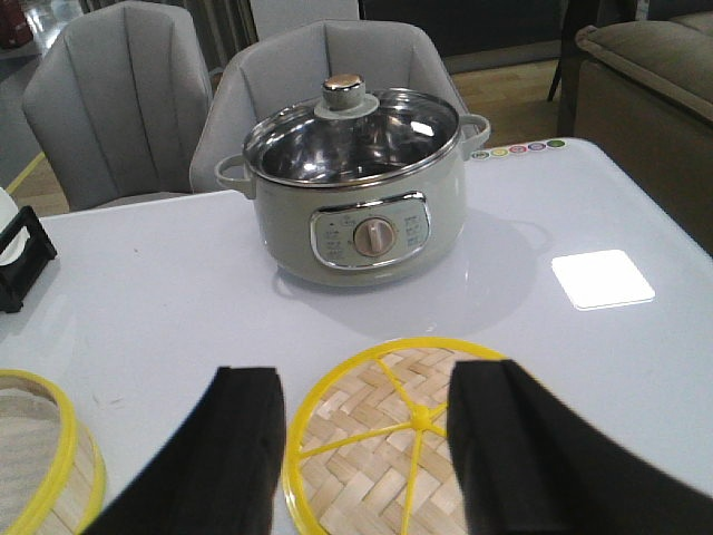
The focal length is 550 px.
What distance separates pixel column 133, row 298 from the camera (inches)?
25.6 in
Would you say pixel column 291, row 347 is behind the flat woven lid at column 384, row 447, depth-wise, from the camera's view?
yes
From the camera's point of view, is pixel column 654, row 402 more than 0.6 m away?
no
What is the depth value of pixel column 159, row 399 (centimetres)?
51.7 cm
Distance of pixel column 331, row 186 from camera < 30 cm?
no
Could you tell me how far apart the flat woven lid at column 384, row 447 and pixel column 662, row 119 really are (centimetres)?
117.6 cm
